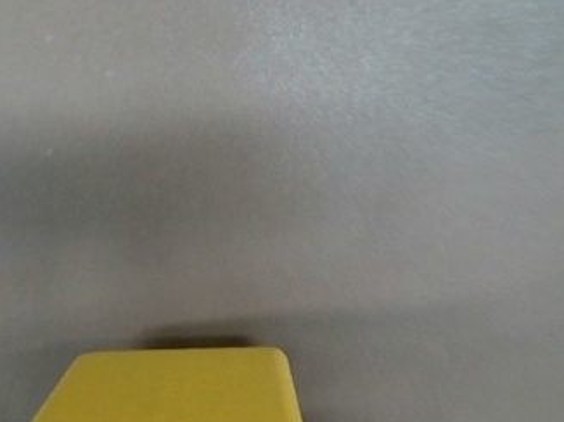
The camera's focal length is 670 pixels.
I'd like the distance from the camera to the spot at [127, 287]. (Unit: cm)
17.5 cm
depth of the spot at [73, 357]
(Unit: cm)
17.7 cm
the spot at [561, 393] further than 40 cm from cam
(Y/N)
N
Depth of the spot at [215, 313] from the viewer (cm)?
17.8 cm
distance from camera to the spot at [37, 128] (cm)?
16.8 cm
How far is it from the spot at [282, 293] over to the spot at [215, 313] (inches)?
0.7 in
